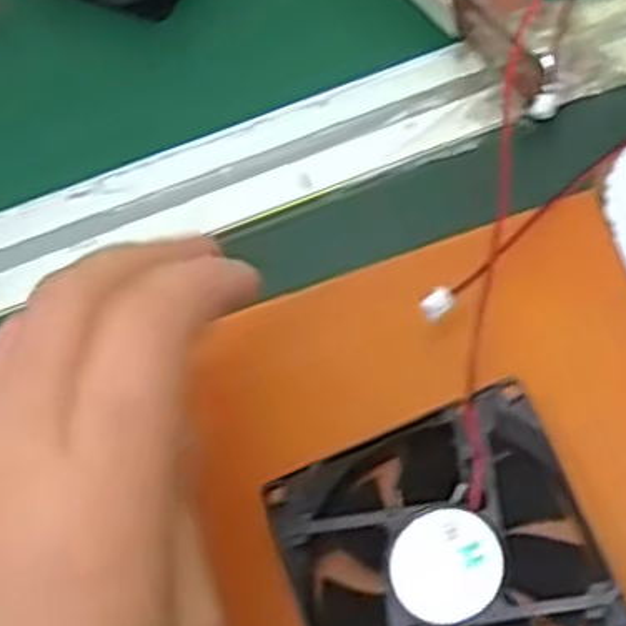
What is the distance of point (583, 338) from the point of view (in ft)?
1.034

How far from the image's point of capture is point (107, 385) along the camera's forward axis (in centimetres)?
21.2

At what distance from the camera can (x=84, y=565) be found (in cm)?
20.6

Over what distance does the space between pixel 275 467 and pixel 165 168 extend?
142mm

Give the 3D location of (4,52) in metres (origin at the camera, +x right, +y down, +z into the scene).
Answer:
(-0.132, -0.114, 0.449)

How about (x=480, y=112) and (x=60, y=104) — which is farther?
(x=60, y=104)

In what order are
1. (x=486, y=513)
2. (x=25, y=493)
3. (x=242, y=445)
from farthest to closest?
(x=242, y=445), (x=486, y=513), (x=25, y=493)

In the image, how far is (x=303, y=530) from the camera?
28.6cm

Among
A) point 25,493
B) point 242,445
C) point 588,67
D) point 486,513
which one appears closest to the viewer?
point 25,493

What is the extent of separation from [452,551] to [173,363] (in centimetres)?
10.0

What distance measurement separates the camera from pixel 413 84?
38.4 centimetres

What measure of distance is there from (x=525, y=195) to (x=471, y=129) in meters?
0.033

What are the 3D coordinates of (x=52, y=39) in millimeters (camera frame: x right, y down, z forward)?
(-113, -120, 450)

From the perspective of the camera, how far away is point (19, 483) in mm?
211

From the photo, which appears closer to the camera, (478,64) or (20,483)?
(20,483)

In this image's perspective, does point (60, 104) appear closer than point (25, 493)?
No

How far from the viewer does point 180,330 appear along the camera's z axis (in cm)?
22.0

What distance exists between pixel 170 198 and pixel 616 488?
19.4cm

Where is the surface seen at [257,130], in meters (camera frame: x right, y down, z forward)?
(-0.021, -0.071, 0.392)

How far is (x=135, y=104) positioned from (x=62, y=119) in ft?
0.109

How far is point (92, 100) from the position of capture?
476 mm

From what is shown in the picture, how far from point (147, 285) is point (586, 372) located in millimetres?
151

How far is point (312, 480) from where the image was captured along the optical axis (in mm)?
291
